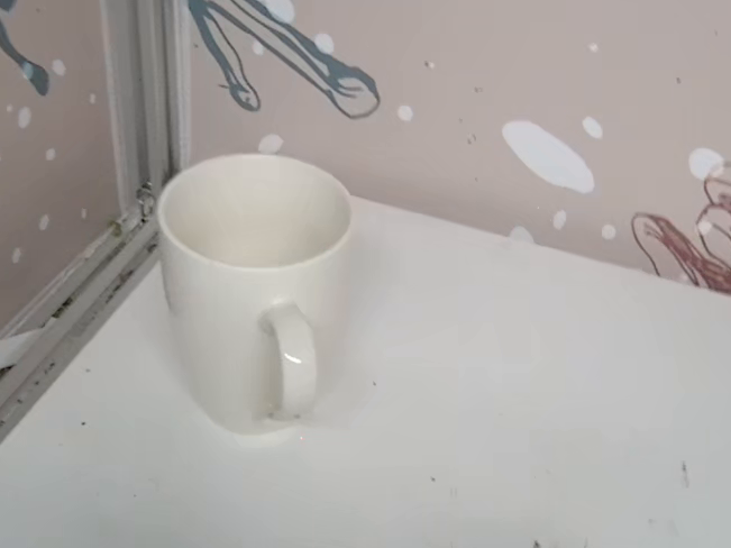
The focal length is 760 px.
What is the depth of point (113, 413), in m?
0.357
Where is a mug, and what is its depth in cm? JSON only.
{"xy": [250, 217], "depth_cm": 34.7}
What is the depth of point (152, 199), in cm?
55.2
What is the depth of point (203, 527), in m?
0.314
